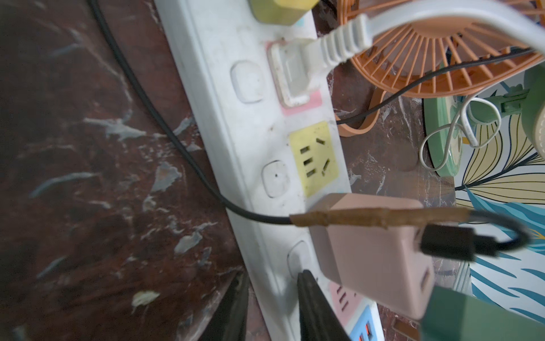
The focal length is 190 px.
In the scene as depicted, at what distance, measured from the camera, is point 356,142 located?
0.20 metres

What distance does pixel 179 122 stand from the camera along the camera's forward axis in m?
0.09

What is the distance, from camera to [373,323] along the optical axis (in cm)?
14.2

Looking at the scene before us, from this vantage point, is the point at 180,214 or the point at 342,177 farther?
the point at 342,177

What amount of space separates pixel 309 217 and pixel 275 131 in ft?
0.14

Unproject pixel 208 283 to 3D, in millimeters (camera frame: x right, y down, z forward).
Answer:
(-33, 55, 99)

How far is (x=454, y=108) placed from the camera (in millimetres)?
351

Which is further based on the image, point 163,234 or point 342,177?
point 342,177

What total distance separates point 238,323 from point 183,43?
0.11m

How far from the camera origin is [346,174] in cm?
12.7

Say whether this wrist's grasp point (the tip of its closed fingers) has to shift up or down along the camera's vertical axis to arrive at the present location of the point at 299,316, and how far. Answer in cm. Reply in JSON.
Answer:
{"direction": "down", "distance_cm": 2.0}

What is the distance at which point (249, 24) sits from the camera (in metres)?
0.09

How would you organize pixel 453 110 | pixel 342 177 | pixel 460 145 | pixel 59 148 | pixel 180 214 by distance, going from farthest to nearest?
1. pixel 460 145
2. pixel 453 110
3. pixel 342 177
4. pixel 180 214
5. pixel 59 148

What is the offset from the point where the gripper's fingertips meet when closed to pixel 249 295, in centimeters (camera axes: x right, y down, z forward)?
(-1.3, 1.9, 1.8)

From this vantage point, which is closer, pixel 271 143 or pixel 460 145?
pixel 271 143

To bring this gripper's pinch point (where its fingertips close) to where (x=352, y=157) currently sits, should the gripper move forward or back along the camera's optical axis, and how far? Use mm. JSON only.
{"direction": "forward", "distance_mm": 95}

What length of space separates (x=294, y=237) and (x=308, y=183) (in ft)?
0.09

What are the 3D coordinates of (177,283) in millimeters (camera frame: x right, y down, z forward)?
(-45, 50, 91)

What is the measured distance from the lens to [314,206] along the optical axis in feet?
0.35

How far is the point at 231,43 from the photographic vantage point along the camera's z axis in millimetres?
80

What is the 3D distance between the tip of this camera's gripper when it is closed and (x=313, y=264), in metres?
0.02

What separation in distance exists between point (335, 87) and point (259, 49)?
11.3cm

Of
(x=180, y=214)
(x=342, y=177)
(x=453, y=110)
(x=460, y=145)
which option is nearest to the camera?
(x=180, y=214)

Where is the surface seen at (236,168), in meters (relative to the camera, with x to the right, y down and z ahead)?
(-0.015, -0.001, 0.081)

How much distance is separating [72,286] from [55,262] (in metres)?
0.01

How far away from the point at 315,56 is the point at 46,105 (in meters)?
0.10

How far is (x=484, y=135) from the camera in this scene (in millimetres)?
472
